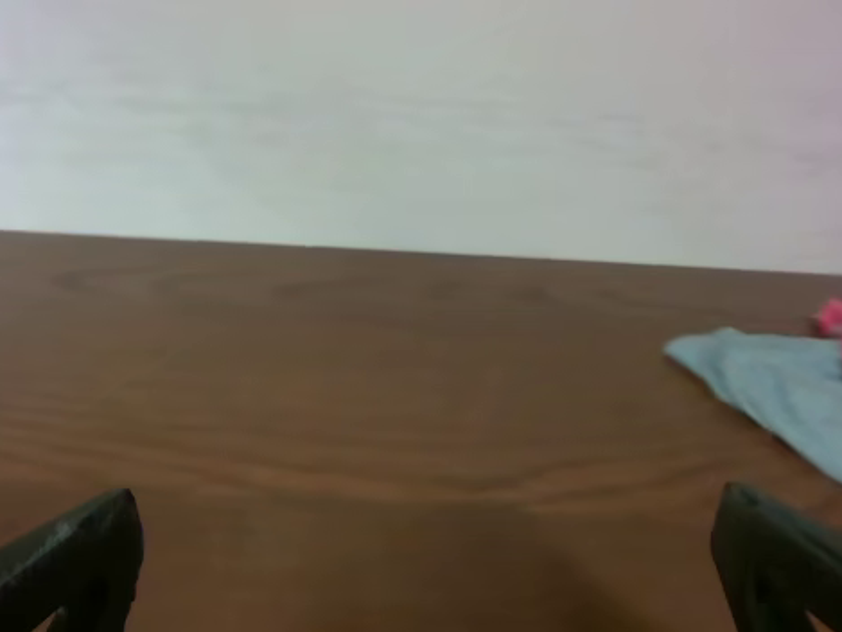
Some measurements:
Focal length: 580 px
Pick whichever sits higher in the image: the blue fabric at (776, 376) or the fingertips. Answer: The blue fabric at (776, 376)
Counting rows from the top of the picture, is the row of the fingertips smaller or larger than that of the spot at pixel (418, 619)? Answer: Smaller
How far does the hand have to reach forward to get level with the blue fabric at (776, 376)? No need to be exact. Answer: 31 cm
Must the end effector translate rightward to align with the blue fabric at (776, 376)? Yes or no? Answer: Yes
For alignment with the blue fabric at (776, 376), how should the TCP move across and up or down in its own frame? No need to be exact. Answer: 26 cm right, 15 cm down
